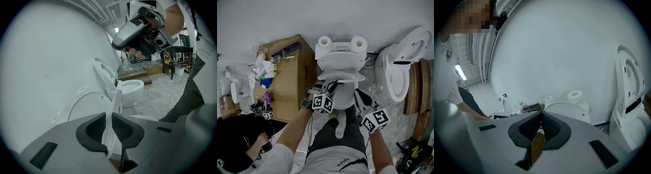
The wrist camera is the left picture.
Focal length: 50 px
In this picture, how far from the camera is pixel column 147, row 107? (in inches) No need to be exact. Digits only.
31
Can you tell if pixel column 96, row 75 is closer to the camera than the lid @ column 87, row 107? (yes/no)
no
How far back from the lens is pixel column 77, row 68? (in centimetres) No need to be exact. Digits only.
52
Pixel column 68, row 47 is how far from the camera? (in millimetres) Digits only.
415
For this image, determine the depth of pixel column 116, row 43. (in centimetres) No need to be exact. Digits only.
8
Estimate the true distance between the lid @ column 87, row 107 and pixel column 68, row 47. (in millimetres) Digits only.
687
